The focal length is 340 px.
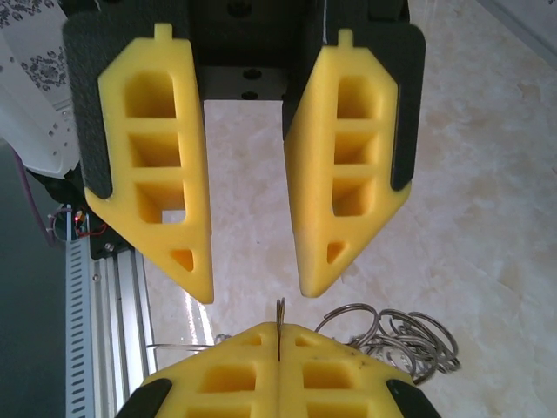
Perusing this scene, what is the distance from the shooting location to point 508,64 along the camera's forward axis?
1.815 ft

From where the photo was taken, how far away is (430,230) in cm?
45.6

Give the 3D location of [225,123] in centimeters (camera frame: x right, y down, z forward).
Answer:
(-9.5, -16.1, 61.7)

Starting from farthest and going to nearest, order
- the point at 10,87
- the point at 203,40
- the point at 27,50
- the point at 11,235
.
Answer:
the point at 27,50, the point at 11,235, the point at 10,87, the point at 203,40

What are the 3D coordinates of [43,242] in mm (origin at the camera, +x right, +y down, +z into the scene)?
(-398, 51, 575)

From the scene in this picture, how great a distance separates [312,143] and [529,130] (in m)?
0.549

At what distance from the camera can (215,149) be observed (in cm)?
59.3

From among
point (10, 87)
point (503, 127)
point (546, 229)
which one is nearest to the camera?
point (10, 87)

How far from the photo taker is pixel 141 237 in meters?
0.080

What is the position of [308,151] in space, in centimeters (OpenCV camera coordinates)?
(0.8, -1.7, 9.2)

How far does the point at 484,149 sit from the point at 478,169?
0.037 metres

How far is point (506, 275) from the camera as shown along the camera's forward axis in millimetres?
412

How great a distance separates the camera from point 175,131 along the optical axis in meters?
0.077

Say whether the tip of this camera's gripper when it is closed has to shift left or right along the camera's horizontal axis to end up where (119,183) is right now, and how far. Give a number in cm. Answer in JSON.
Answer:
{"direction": "left", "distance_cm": 3.6}

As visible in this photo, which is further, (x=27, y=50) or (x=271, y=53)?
(x=27, y=50)

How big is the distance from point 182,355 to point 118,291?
14.7cm

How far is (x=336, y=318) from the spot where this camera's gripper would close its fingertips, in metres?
0.356

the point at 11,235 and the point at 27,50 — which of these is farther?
the point at 27,50

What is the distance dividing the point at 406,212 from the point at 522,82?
297 millimetres

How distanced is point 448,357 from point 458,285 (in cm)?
8.9

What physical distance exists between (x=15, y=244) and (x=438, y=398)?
683mm

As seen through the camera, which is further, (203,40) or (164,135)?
(203,40)

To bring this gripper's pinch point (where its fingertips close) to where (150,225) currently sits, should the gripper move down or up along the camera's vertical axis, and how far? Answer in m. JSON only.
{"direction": "up", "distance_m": 0.032}

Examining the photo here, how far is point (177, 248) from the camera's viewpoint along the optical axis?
8.2cm

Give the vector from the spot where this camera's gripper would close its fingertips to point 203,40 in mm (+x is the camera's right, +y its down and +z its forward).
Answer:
(-24, -88, 11)

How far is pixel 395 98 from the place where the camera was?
83mm

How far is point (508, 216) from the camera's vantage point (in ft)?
1.455
